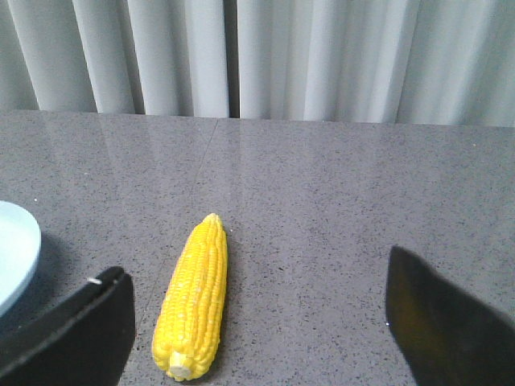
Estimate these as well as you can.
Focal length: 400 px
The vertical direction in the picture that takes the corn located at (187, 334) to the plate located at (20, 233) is up.
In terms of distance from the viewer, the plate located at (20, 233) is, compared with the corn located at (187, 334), farther.
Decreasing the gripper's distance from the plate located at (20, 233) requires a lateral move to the left.
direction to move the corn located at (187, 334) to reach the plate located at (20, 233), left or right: left
